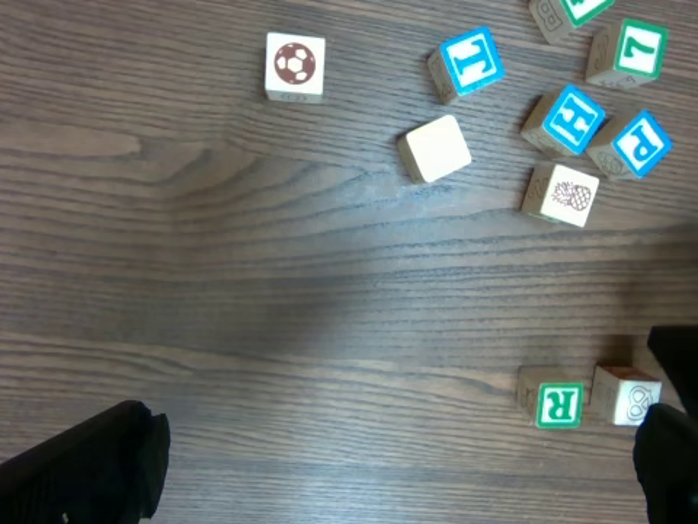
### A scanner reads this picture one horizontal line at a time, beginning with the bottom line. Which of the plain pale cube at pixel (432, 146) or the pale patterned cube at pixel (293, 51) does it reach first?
the plain pale cube

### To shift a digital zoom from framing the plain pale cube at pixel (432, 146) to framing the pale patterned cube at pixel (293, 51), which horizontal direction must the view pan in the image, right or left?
left

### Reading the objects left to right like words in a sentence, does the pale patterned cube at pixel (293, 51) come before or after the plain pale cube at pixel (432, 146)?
before

